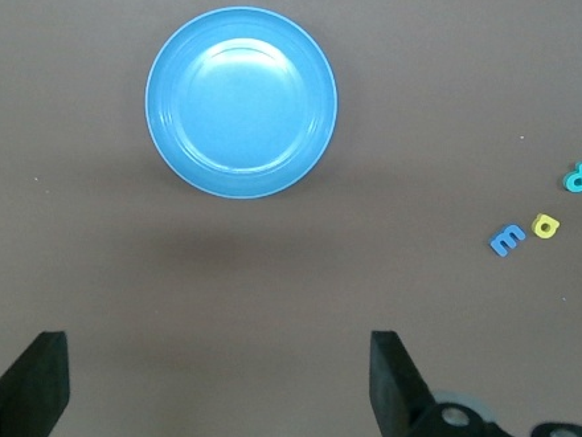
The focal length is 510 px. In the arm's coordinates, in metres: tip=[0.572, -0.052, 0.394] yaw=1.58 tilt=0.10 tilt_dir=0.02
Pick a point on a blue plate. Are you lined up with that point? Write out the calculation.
Blue plate: at (241, 90)
Going straight down, the gripper lands at: (242, 139)
Error right in the image ≈ -0.001 m
Error up in the image ≈ 0.052 m
Image right, in the arm's axes = (cos(yaw), sin(yaw)) = (cos(1.58), sin(1.58)) = (-0.009, 1.000)
Image up, in the arm's axes = (-sin(yaw), cos(yaw)) = (-1.000, -0.009)
Move = error right · image right + error up · image up = -0.001 · (-0.009, 1.000) + 0.052 · (-1.000, -0.009) = (-0.052, -0.001) m
New position = tip + move = (0.572, -0.052) + (-0.052, -0.001) = (0.520, -0.053) m
Length of the move = √((-0.052)² + (-0.001)²) = 0.052 m
Lined up (within 0.02 m)? 0.052 ≥ 0.02, so no
